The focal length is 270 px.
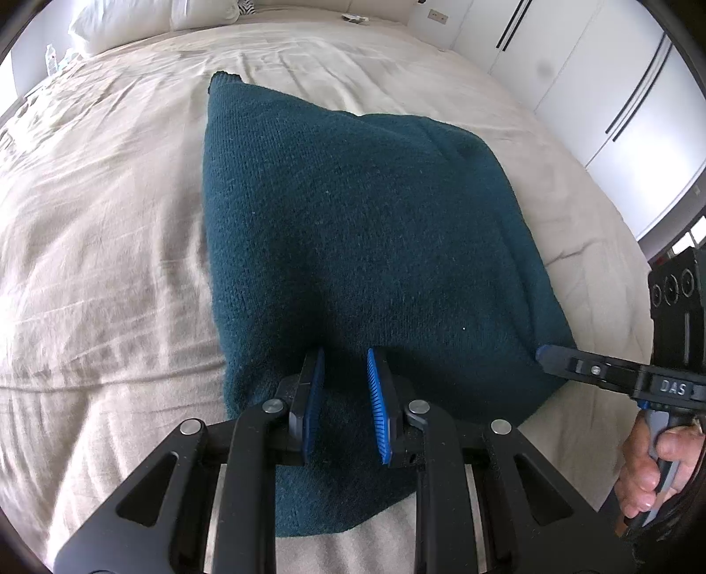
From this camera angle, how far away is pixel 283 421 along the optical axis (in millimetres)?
76

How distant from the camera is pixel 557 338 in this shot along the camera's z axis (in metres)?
0.171

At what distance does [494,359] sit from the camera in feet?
0.504

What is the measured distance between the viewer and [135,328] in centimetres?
15.4

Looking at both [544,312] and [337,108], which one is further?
[337,108]

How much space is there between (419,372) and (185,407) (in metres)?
0.148

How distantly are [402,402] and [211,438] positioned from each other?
6.3 cm

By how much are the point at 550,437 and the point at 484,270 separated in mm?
157

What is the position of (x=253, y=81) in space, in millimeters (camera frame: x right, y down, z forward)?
(-142, -325, 324)

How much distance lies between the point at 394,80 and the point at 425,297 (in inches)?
21.06

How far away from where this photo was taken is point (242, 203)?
127 mm

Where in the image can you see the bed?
(101, 229)

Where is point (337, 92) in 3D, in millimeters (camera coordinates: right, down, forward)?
(-10, -302, 347)

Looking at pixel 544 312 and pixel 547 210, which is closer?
pixel 544 312

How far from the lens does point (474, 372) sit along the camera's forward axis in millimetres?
148

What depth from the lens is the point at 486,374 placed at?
0.150m

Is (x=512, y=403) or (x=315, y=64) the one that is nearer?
(x=512, y=403)

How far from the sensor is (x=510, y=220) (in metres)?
0.205
